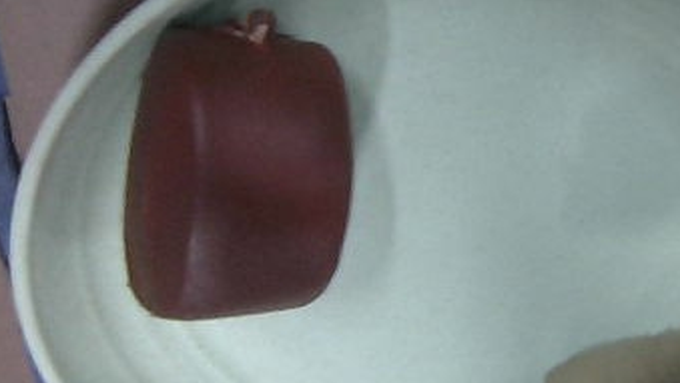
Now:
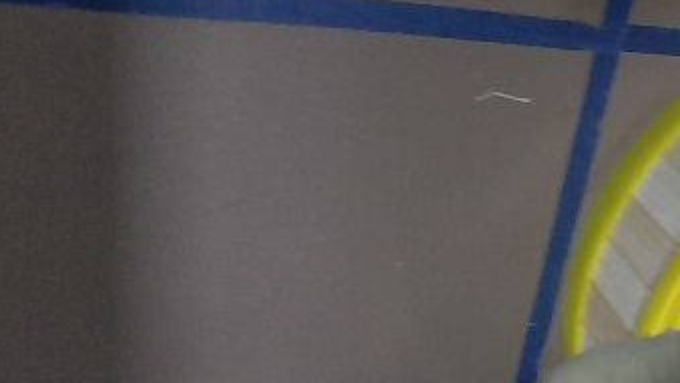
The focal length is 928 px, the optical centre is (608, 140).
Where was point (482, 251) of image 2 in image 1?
out of view
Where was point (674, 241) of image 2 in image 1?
out of view
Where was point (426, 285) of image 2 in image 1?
out of view
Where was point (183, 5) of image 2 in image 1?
out of view
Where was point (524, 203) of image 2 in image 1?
out of view
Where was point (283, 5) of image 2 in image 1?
out of view
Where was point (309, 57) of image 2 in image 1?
out of view
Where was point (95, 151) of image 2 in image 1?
out of view
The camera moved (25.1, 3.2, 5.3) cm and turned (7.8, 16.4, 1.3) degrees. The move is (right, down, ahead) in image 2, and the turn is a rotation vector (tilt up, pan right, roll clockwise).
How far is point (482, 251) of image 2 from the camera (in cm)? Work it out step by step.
Match in image 1: out of view, so can't triangulate
Depth by eye ≈ 32.7 cm
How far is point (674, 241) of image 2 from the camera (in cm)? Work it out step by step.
Match in image 1: out of view, so can't triangulate
Depth by eye ≈ 30.0 cm
